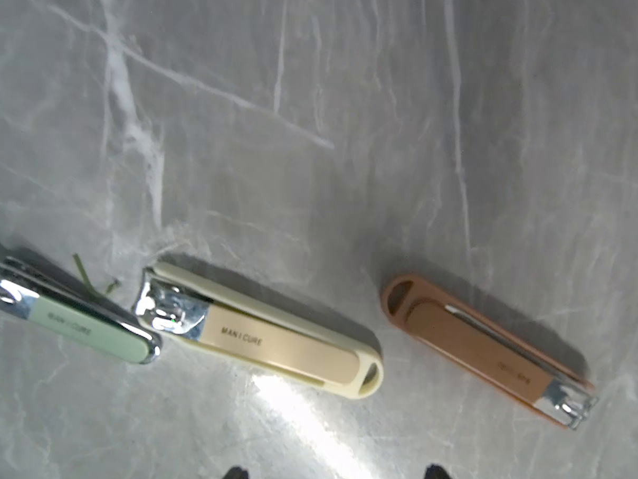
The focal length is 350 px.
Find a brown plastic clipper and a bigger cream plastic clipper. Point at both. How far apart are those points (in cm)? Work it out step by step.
Brown plastic clipper: at (424, 309), depth: about 12.2 cm
Bigger cream plastic clipper: at (188, 306), depth: about 11.2 cm
Difference across the image: about 7.7 cm
Depth difference = 12.2 - 11.2 = 1.0 cm
Total distance = sqrt(difference across the image^2 + depth difference^2) = sqrt(7.7^2 + 1.0^2) = 7.8 cm
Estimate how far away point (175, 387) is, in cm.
13.3
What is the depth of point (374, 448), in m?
0.143
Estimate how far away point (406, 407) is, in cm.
13.9
